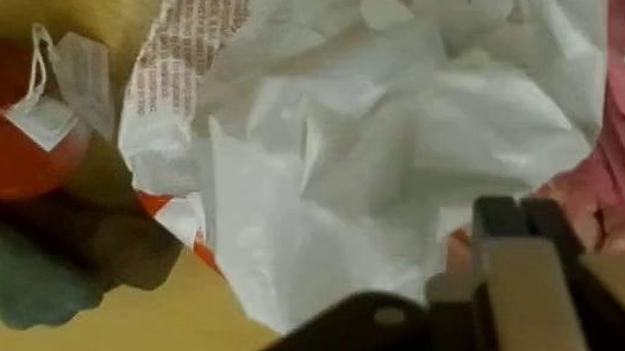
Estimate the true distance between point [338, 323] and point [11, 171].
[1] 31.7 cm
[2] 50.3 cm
[1] 31.7 cm
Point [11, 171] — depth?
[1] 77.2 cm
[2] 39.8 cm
[2] 39.8 cm
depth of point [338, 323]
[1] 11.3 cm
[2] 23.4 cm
[1] 11.3 cm
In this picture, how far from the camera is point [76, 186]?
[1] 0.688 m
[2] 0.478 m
[2] 0.478 m
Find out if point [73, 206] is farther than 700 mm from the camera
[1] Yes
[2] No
[2] No
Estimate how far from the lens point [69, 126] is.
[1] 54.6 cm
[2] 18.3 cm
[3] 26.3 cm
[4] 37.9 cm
[4] 37.9 cm
